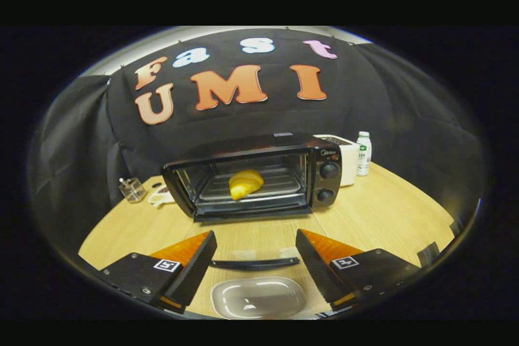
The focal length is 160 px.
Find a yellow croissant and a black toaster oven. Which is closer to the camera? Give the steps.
Yellow croissant: pixel (245, 183), depth ≈ 34.8 cm
Black toaster oven: pixel (322, 168), depth ≈ 28.6 cm
Compare the depths: 28.6 < 34.8
Closer: black toaster oven
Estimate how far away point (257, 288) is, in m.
0.196
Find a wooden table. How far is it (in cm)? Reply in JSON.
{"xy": [376, 216], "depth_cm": 29.2}
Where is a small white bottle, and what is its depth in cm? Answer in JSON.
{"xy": [363, 154], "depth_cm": 44.5}
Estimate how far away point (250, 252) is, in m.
0.278
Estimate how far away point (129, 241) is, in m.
0.321
